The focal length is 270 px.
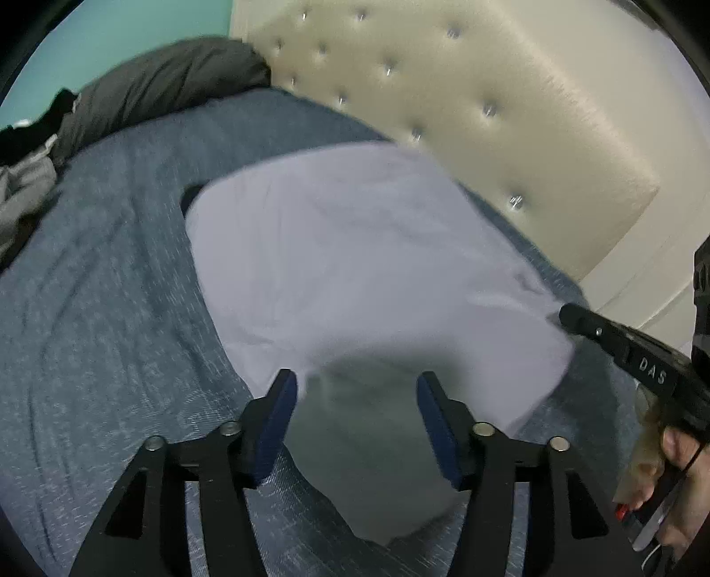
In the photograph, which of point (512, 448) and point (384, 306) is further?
point (384, 306)

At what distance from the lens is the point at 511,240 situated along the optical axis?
30.6 centimetres

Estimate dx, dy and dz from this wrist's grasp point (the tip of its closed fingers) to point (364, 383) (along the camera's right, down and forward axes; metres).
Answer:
(0.004, 0.006, 0.017)

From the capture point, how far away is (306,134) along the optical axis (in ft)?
1.263

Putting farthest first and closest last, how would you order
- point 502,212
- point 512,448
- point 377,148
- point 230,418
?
point 502,212 → point 377,148 → point 230,418 → point 512,448

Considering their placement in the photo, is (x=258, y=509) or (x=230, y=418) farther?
(x=230, y=418)

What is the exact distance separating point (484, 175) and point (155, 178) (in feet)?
1.573

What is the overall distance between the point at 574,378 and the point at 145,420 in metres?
0.377

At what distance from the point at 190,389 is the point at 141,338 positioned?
70 mm

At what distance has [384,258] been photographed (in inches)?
7.39

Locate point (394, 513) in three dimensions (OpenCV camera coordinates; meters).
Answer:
(0.019, 0.108, 0.117)

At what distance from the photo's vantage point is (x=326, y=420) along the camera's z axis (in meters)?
0.140

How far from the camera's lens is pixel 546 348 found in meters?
0.157

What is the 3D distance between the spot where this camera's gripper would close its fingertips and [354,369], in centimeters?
2.2

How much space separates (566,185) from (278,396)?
1.218ft

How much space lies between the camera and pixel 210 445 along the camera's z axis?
0.065 metres

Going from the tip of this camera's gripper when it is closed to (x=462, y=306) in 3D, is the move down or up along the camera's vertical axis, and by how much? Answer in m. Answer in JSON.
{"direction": "up", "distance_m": 0.036}

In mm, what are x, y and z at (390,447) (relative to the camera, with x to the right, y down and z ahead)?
(17, 72, 130)

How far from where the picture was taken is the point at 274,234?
198 mm

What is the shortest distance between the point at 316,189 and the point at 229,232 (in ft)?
0.266

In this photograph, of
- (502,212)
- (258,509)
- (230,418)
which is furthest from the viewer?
(502,212)

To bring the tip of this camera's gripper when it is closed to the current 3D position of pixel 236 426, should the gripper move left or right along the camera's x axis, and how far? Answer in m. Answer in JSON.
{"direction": "left", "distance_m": 0.037}

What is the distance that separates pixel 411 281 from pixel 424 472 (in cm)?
11.6

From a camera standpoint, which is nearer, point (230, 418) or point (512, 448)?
point (512, 448)

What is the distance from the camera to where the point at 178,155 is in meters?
0.334

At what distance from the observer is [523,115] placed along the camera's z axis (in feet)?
0.774

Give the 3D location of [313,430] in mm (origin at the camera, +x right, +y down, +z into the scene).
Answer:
(-23, 66, 139)
